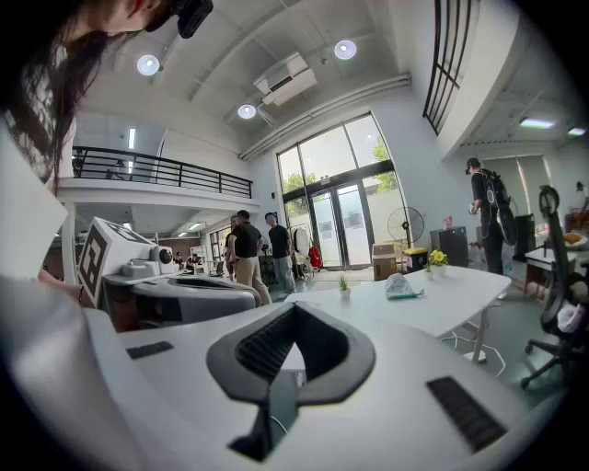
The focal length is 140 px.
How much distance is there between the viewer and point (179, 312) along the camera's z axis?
0.068 m

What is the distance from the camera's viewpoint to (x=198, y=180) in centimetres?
338.3

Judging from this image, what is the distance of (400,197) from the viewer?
9.572 feet

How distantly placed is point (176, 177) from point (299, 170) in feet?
12.057

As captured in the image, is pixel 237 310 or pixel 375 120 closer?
pixel 237 310

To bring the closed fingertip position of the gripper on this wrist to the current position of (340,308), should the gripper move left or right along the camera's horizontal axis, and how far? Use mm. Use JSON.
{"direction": "right", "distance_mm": 227}

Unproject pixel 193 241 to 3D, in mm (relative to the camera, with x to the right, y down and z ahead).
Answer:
(-4225, 358, 5033)

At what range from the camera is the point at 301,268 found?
3930 mm

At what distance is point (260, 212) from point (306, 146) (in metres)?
2.782

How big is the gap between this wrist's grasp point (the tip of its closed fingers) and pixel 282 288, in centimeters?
274.5

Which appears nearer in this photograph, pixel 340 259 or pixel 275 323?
pixel 275 323

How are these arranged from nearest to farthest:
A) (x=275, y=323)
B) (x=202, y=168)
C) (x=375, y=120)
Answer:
(x=275, y=323)
(x=375, y=120)
(x=202, y=168)

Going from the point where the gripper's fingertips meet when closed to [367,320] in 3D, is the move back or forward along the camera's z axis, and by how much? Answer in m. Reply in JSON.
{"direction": "forward", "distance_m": 0.355}

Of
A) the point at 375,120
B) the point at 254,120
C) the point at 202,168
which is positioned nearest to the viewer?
the point at 375,120

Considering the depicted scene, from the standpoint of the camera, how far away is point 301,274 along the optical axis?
3.884 metres

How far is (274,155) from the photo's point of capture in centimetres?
458.3

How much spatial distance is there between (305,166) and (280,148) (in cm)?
118.4

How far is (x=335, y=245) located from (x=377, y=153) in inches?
111.32

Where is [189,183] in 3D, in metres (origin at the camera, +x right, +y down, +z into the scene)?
(-2.918, -1.367, 3.158)

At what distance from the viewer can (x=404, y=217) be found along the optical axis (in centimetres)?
269.9

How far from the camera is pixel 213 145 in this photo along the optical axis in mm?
3779

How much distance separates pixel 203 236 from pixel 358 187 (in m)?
6.080

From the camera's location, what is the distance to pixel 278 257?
8.338ft

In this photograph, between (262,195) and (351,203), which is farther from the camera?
(262,195)

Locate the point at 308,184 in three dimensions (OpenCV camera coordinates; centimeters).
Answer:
(43.8, -153.0, 420.8)

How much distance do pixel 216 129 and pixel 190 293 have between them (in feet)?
18.638

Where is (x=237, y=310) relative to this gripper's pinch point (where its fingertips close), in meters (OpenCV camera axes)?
(-0.034, 0.003, -0.018)
